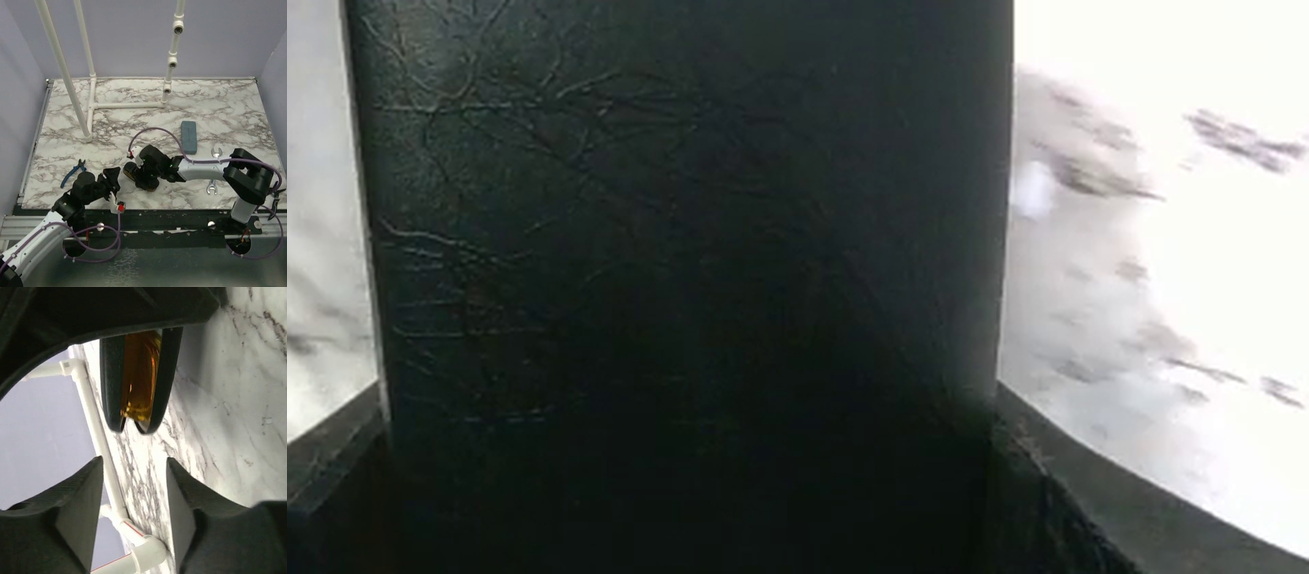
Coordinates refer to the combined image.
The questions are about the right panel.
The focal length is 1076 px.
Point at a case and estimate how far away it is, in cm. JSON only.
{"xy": [676, 130], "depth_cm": 9.2}
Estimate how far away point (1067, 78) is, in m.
0.143
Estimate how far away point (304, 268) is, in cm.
16.1
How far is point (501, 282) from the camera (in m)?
0.093
